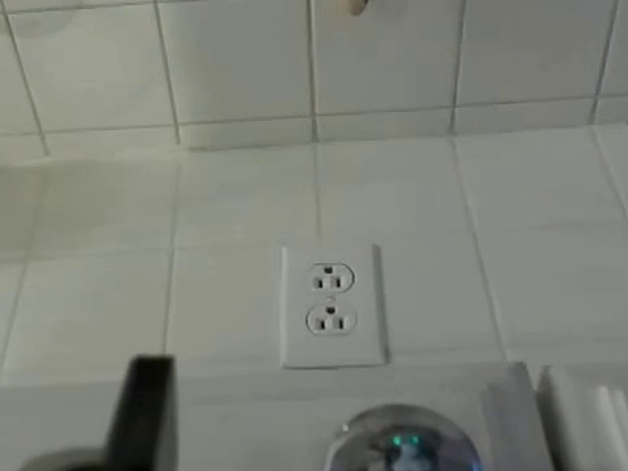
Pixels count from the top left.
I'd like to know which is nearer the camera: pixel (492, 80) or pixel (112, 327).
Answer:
pixel (112, 327)
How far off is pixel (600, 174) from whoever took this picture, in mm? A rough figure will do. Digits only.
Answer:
760
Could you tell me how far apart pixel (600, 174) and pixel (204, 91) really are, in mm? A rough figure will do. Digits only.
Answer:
316
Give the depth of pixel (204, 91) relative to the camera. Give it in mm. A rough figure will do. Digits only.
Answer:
763
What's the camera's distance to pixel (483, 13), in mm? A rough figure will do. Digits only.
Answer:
725
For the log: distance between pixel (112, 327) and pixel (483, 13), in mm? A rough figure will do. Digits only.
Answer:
356
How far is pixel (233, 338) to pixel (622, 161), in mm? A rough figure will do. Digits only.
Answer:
344
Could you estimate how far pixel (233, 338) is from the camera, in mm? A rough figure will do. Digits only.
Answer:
652
